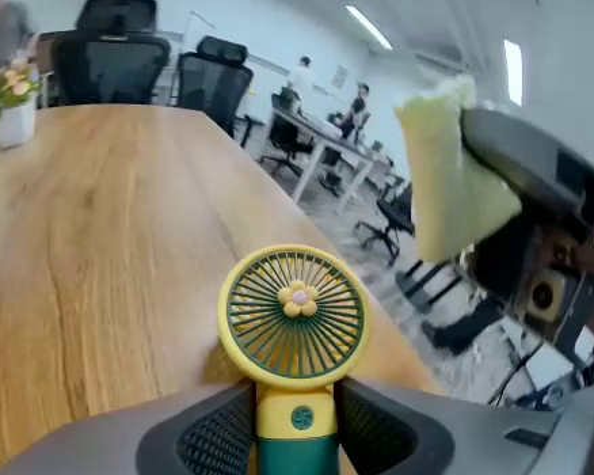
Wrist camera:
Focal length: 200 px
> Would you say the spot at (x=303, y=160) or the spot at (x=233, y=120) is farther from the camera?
It would be the spot at (x=303, y=160).
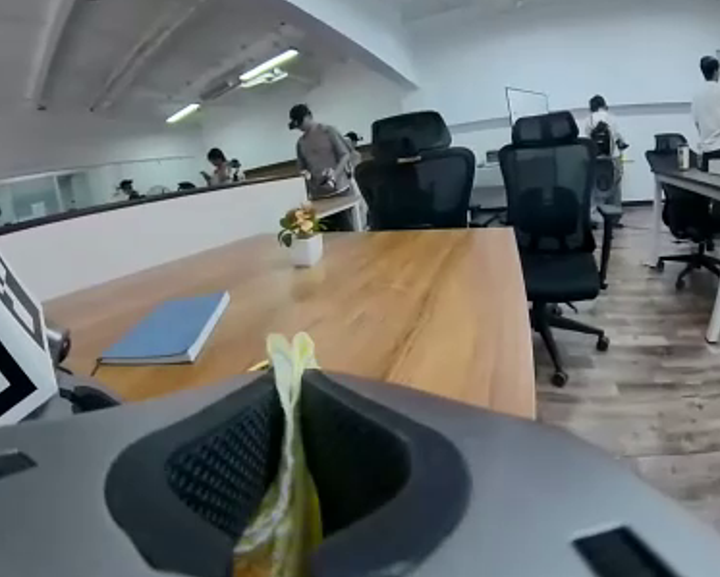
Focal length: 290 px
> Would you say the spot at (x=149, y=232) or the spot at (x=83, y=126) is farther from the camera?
It would be the spot at (x=83, y=126).
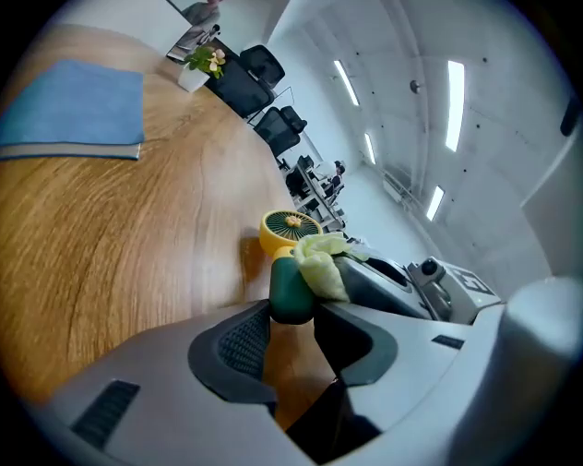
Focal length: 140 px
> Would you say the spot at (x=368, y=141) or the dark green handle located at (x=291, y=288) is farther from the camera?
It would be the spot at (x=368, y=141).
